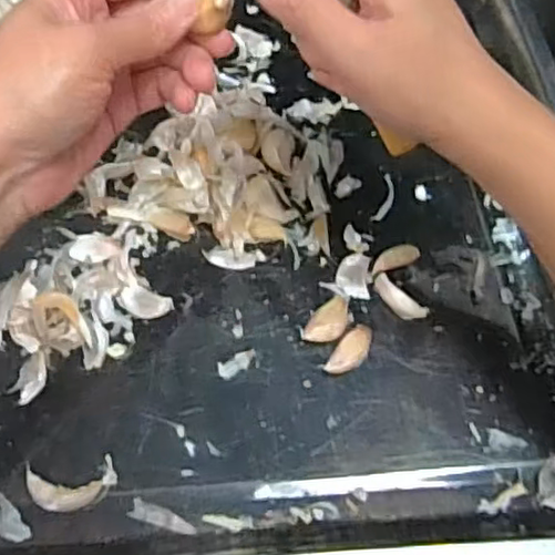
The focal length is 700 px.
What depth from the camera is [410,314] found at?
36.9cm

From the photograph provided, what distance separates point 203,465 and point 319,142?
0.636 feet

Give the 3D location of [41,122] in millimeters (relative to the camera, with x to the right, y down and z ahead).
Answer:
(-85, -56, 242)

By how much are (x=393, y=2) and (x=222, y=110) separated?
0.176 m

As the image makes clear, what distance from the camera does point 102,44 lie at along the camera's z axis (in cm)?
24.7

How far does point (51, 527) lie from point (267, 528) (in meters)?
0.094

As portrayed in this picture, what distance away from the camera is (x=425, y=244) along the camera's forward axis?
39.0 centimetres

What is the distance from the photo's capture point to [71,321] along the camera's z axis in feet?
1.154

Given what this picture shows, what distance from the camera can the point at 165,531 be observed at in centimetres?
31.7

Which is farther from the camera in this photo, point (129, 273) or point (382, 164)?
point (382, 164)

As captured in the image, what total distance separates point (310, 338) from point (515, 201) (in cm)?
12.7

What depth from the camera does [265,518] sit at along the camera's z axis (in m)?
0.324

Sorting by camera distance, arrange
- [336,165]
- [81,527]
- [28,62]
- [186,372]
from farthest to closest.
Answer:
[336,165] > [186,372] > [81,527] > [28,62]

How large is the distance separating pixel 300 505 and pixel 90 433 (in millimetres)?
102

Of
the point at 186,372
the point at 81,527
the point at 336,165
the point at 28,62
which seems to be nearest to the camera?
the point at 28,62

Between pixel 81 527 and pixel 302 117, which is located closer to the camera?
pixel 81 527

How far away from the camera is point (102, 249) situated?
37.4 cm

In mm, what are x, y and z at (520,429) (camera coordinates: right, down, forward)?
(114, 70, 349)

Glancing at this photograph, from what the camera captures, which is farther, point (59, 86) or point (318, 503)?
point (318, 503)

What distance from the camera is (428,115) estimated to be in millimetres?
270

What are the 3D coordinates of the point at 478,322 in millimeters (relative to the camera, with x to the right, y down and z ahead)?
(103, 22, 373)

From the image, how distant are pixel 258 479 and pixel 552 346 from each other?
6.38 inches

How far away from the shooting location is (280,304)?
0.370 meters
